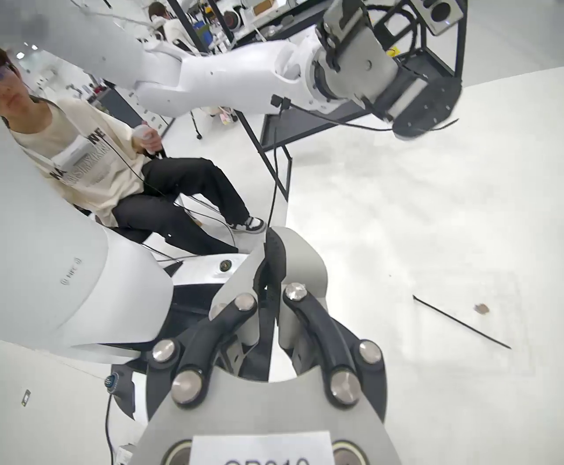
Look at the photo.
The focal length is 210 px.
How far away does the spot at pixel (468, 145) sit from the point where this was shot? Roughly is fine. It's about 308mm away.
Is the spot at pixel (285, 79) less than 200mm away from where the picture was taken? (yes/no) no
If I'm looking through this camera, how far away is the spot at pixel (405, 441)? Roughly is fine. 184mm.
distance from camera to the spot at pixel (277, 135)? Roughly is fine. Estimated at 839mm.
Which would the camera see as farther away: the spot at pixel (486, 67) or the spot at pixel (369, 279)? The spot at pixel (486, 67) is further.
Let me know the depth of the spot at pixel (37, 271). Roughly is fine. About 249mm from the camera.
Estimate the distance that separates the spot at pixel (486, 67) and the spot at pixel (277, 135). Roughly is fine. About 1212mm apart.
